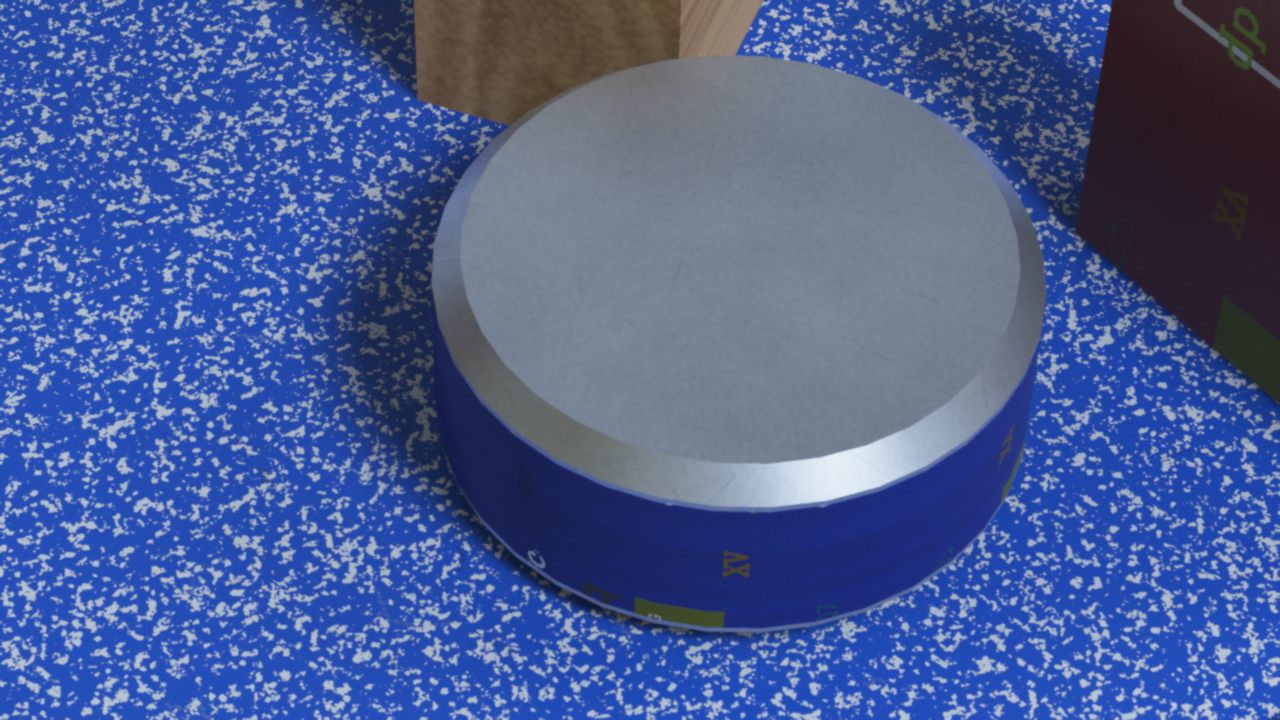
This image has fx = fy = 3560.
How far is the spot at <1246, 375> from where the picture was taken? Reply in plain English.
That's 20.5 in.

Say the depth of the can seen at <735, 341>. Reply in plain English.
About 18.8 in from the camera.

Compute the depth of the spot at <604, 487> in camera coordinates. Reply in plain English.
Estimated at 18.4 in.

What's the distance from my viewpoint to the spot at <926, 667>? Reply in plain English.
Roughly 19.2 in from the viewpoint.

